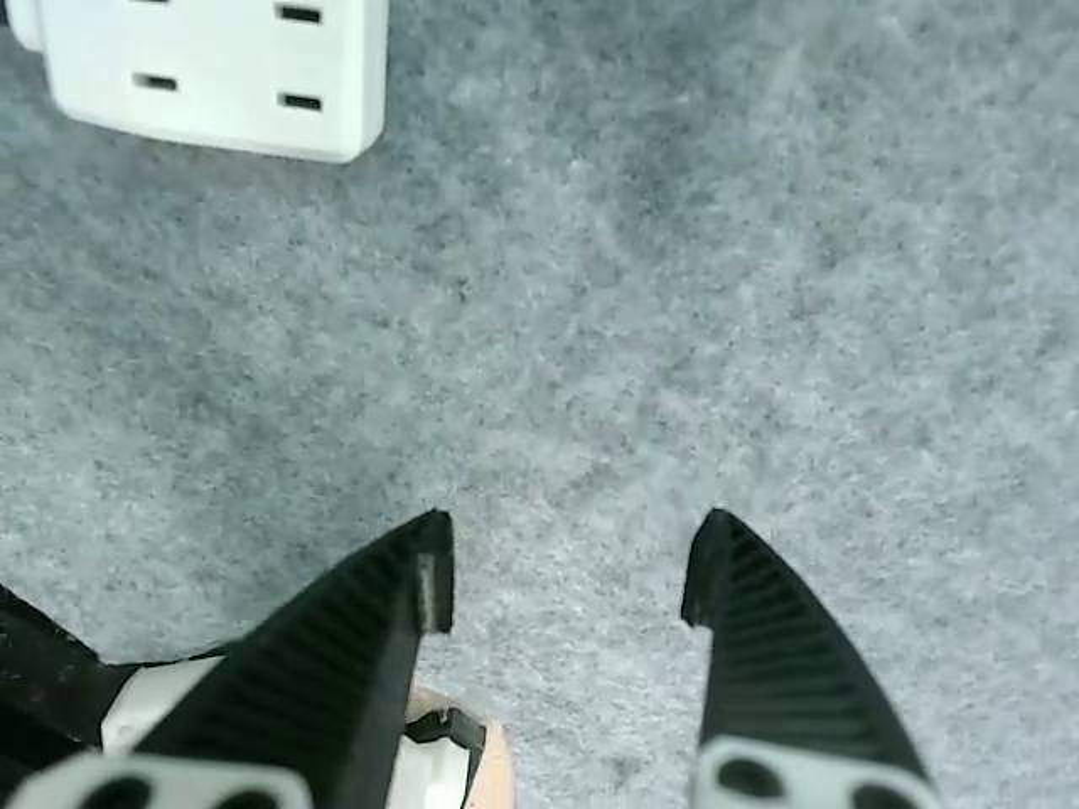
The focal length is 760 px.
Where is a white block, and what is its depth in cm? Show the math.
Location: (221, 69)
Opposite edges: (49, 81), (385, 81)
Size in the image = 385 - 49 = 336 px
Physical size: about 5.1 cm
Distance = focal length * physical size / size in the image = 760 * 5.1 / 336 = 11.5 cm
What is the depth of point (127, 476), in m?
0.182
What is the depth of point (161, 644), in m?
0.209
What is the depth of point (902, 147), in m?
0.137
